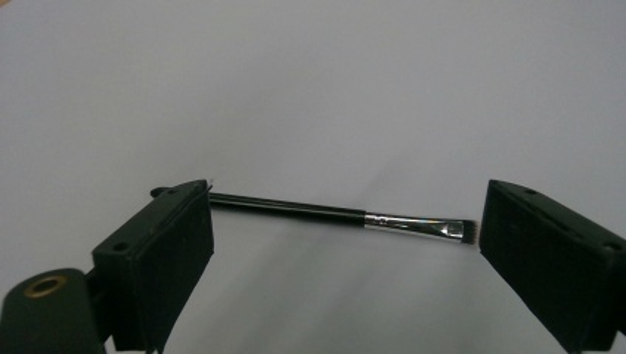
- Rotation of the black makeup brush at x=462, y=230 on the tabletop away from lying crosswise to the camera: 10°
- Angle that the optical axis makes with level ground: 67°
